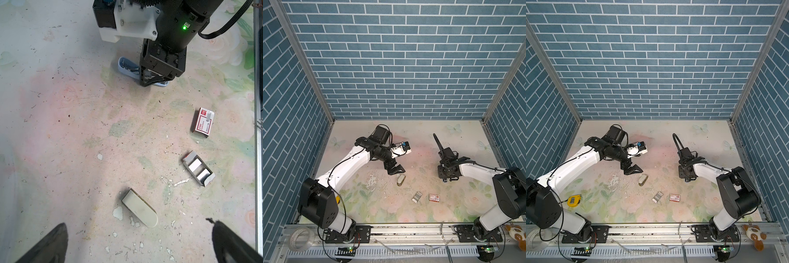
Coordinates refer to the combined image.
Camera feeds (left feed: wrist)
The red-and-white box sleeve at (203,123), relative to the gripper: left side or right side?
right

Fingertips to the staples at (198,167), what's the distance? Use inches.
8.7 inches

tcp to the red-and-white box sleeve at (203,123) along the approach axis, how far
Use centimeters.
21.9 centimeters

